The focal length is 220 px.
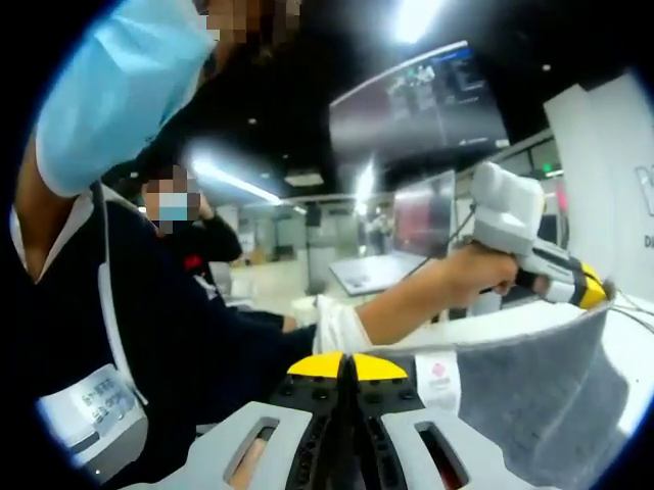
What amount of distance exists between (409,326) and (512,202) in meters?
0.163

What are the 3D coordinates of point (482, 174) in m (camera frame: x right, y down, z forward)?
(0.133, -0.075, 0.160)

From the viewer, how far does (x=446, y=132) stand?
0.447 meters

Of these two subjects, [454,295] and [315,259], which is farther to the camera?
[315,259]

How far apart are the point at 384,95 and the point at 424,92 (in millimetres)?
145

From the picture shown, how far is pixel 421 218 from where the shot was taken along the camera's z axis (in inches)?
23.64

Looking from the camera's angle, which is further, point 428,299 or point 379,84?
point 379,84

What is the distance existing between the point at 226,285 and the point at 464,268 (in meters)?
1.960

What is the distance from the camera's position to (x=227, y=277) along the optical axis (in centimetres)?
178.4

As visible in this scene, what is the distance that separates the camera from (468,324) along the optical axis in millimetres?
459

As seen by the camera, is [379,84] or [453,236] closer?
[453,236]

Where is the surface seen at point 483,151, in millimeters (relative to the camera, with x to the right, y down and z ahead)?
(341, -245, 390)

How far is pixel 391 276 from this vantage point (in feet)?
1.693

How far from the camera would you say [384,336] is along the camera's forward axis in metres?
0.219

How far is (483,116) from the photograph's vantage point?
358 millimetres

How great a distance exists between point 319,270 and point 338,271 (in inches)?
122.40

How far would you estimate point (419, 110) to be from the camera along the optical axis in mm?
484
